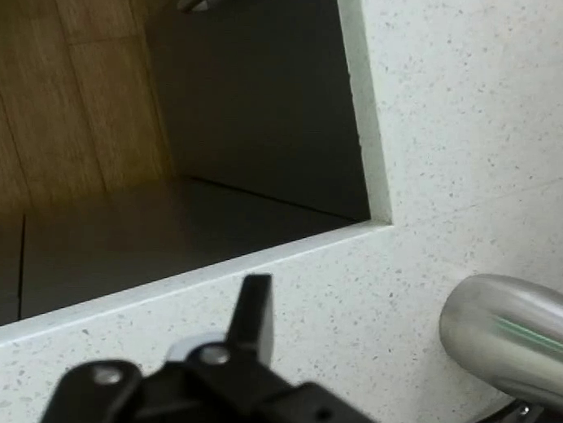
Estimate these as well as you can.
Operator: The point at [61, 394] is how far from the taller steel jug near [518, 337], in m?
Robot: 0.375 m
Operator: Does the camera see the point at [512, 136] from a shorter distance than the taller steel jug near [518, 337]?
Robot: no
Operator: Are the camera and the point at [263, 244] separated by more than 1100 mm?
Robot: no
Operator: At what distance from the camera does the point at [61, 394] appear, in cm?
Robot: 10.4 cm
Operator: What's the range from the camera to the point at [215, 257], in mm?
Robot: 471 mm
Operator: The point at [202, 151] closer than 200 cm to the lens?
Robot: yes
